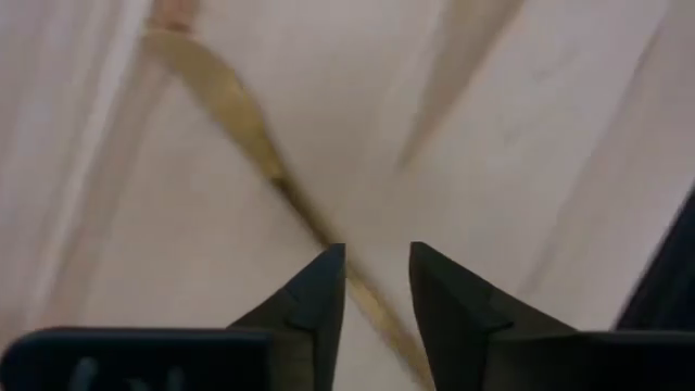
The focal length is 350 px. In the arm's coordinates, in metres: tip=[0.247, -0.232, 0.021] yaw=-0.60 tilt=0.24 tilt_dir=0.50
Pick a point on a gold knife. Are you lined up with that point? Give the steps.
Gold knife: pixel (234, 121)
Going straight down, the gripper lands at: (367, 238)
Gap right in the picture: about -0.049 m
Gap up in the picture: about 0.045 m
Picture right, in the arm's axes = (cos(yaw), sin(yaw)) = (cos(-0.60), sin(-0.60)) = (0.825, -0.565)
Picture up, in the arm's axes = (-sin(yaw), cos(yaw)) = (0.565, 0.825)
Move = gap right * picture right + gap up * picture up = -0.049 * (0.825, -0.565) + 0.045 * (0.565, 0.825) = (-0.015, 0.065) m
New position = tip + move = (0.247, -0.232) + (-0.015, 0.065) = (0.232, -0.167) m
Distance to move = sqrt((-0.015)^2 + 0.065^2) = 0.067 m
Lined up (within 0.02 m)? 0.067 >= 0.02, so no
